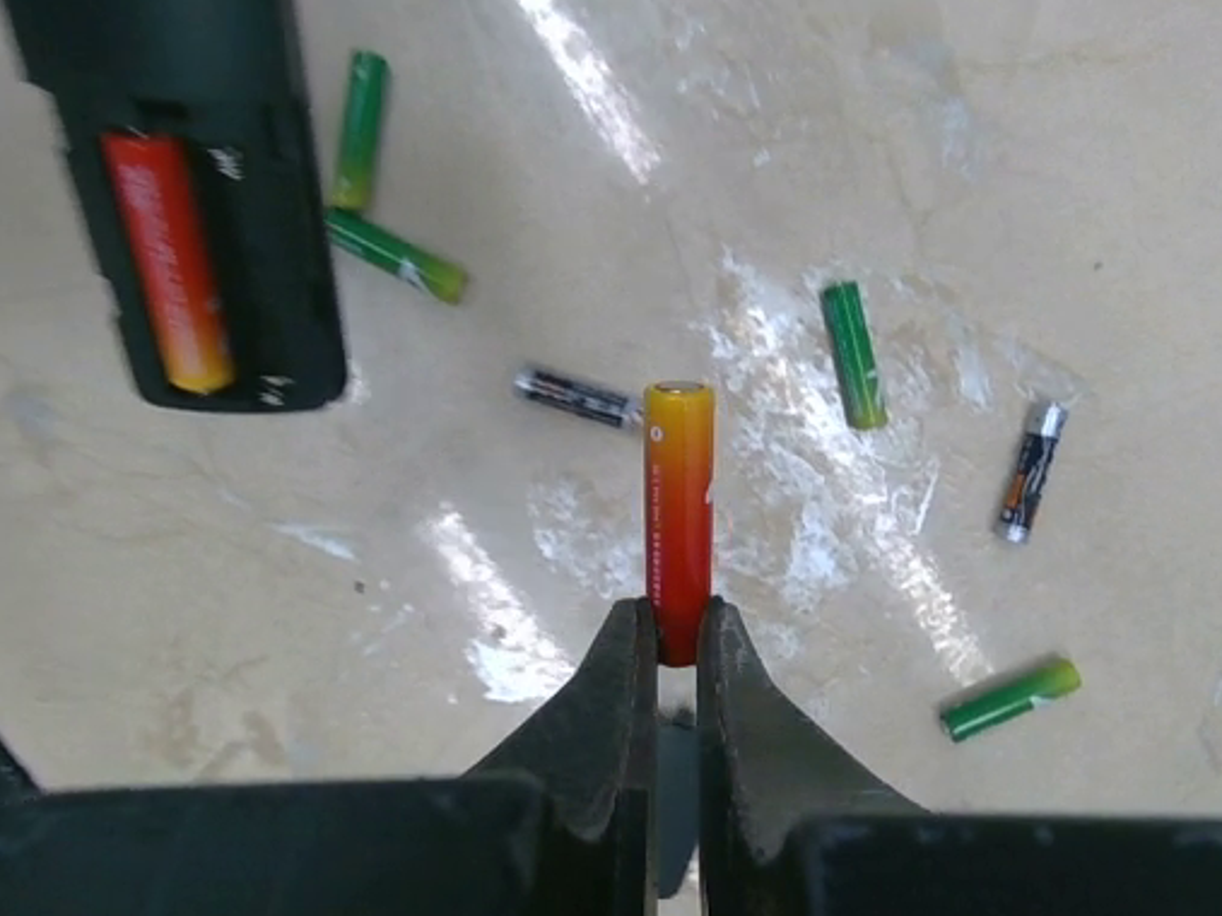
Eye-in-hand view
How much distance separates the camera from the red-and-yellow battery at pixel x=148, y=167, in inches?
5.5 in

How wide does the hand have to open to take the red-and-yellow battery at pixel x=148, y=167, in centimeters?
1.1 cm

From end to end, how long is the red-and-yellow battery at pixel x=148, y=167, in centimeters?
4.1 cm

